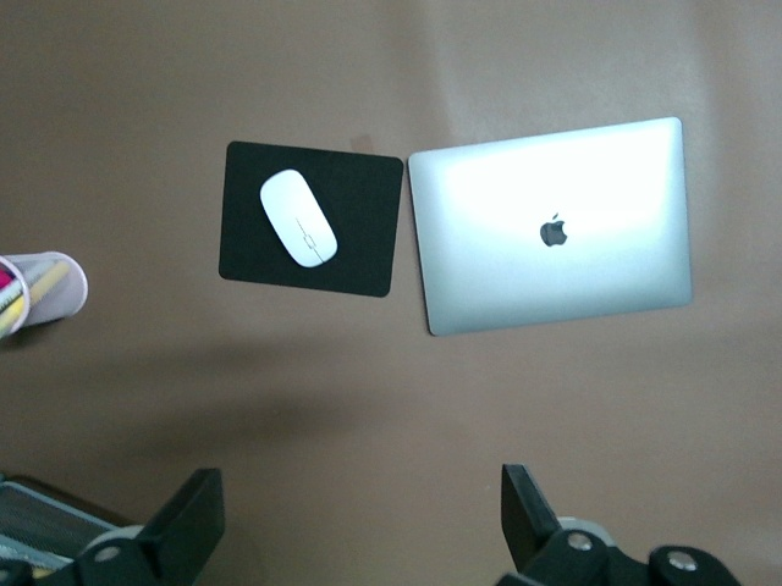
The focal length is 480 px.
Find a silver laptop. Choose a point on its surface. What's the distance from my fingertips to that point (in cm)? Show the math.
Where the fingertips would meet: at (365, 477), depth ≈ 16.4 cm
Silver laptop: at (560, 226), depth ≈ 53.5 cm
Forward = object depth − fingertip depth = 53.5 − 16.4 = 37.1 cm
Right of the fingertips ≈ 19.8 cm
Down from the fingertips ≈ -14.4 cm
Total distance = √(forward² + right² + down²) = √(37.1² + 19.8² + (-14.4)²) = 44.5 cm
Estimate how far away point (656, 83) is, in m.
0.517
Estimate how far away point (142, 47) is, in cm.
53.5
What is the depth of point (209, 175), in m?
0.550
